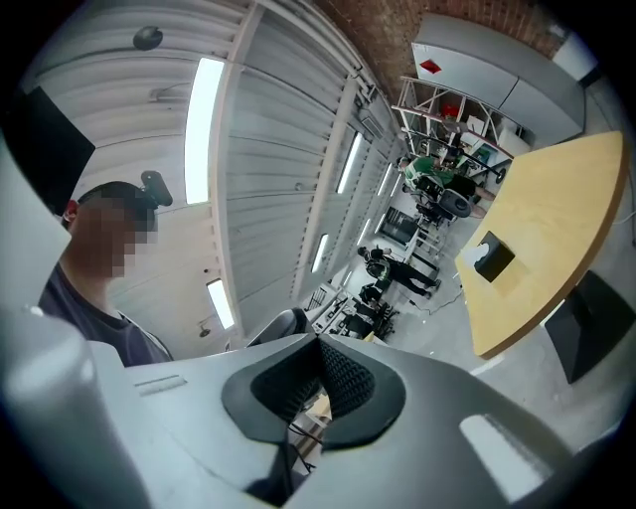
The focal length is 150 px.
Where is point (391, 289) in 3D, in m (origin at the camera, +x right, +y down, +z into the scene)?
(2.438, 1.021, 4.632)

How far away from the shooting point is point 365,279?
4.623 m

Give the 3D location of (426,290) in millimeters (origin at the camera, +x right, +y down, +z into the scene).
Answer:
(2265, 659, 2681)

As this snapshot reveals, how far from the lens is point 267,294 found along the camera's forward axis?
345.3 centimetres

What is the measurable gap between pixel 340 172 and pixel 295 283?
3.106 meters

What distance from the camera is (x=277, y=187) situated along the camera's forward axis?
2.103 meters

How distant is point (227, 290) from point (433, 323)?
3121 millimetres

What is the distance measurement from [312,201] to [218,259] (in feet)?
6.706

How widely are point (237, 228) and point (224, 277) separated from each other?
75.6cm

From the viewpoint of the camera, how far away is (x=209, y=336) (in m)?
2.457

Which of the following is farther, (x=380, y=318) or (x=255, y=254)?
(x=380, y=318)

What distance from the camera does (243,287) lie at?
2.668 metres

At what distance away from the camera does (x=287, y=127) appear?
63.80 inches

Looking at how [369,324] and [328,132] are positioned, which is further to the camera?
[369,324]

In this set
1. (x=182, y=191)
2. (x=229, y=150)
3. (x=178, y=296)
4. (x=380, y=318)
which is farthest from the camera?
(x=380, y=318)

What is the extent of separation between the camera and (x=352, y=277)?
486.4cm

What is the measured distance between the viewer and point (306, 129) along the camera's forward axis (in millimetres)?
1842

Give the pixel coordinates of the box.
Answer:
[493,257]
